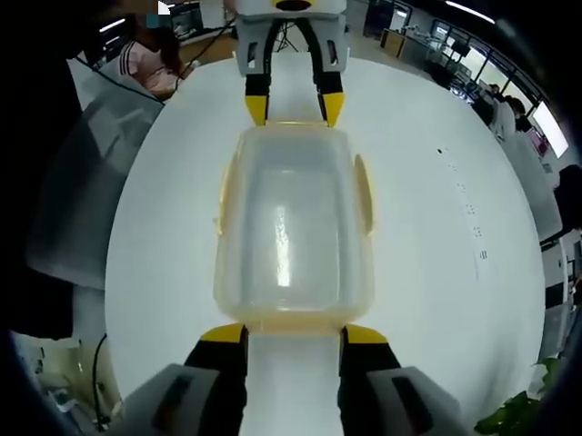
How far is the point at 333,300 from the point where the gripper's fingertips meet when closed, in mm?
50

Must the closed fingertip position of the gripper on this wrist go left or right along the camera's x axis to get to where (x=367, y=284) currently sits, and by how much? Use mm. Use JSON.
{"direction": "right", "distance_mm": 70}

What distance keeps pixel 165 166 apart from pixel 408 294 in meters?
0.382

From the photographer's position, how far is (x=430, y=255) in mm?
199

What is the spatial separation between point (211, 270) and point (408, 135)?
386mm

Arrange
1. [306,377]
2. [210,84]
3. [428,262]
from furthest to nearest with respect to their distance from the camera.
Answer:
[210,84] → [428,262] → [306,377]

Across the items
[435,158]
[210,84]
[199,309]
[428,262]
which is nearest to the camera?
[199,309]

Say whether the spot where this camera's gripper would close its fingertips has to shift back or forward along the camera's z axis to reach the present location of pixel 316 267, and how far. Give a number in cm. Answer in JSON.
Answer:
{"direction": "forward", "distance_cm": 5.6}

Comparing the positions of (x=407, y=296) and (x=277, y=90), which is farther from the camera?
(x=277, y=90)

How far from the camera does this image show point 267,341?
16.8cm

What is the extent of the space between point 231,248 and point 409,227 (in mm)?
216

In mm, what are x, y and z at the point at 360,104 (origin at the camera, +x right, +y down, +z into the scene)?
(137, -257, 300)

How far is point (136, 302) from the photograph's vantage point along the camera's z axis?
6.75 inches

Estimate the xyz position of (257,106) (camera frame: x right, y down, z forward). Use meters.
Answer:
(-0.033, -0.121, 0.153)

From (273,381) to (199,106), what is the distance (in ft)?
1.534

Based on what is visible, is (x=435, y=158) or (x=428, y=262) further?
(x=435, y=158)

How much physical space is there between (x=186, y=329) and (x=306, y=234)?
0.169m

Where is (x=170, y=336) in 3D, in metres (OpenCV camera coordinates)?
(-0.139, 0.119, 0.162)

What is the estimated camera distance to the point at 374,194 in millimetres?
225

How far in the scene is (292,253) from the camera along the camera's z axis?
18.8cm

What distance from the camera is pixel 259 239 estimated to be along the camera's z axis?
0.634 ft

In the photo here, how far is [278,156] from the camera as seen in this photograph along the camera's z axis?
21.1 cm

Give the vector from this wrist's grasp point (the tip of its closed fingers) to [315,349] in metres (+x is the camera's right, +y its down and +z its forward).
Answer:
(0.012, 0.062, 0.038)

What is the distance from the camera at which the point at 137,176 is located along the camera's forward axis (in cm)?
23.6

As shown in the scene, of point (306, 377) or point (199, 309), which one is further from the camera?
point (199, 309)

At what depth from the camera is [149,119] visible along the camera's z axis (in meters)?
0.287

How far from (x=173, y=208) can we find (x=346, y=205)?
218 mm
